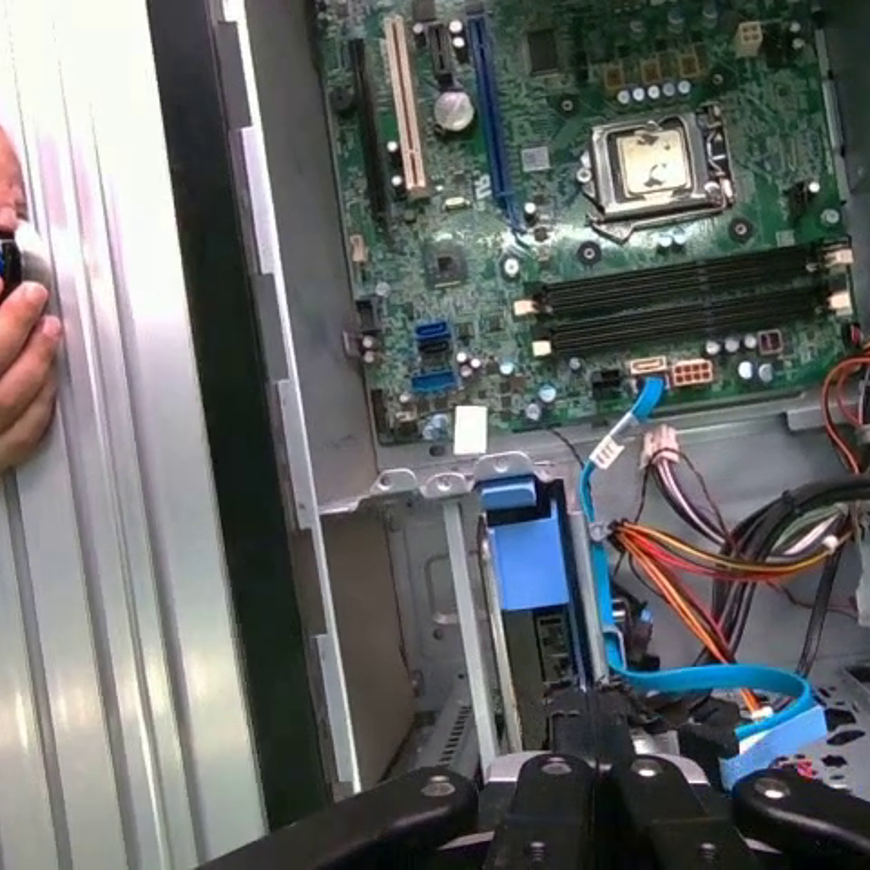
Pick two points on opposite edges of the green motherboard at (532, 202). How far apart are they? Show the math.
Actual size ≈ 24.3 cm
Edge pixels: (345, 224), (834, 169)
Apparent size = √((834 − 345)² + (224 − 169)²) = 492 px
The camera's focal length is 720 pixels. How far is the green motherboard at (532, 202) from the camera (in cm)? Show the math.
Distance from the camera = focal length × actual size ÷ apparent size = 720 × 24.3 ÷ 492 = 35.6 cm
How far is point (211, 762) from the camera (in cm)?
38.6
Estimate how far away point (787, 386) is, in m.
0.351
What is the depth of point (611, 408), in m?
0.354
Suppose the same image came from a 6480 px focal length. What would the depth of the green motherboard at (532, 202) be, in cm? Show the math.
Distance from the camera = focal length × actual size ÷ apparent size = 6480 × 24.3 ÷ 492 = 320.0 cm
